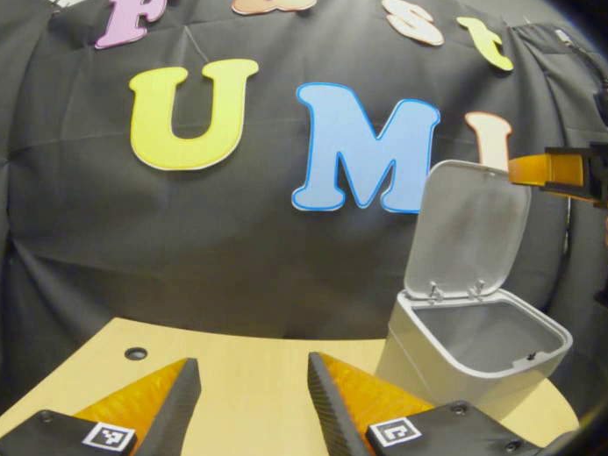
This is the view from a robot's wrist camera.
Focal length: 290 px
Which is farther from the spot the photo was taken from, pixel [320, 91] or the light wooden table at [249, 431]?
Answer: Pixel [320, 91].
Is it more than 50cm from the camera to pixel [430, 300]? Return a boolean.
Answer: false
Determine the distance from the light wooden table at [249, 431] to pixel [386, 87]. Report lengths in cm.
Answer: About 94.0cm.
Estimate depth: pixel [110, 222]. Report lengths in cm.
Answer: Maybe 61.7cm.
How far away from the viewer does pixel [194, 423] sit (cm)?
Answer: Roughly 35.1cm.
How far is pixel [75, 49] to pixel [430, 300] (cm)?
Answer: About 127.3cm, straight-line.
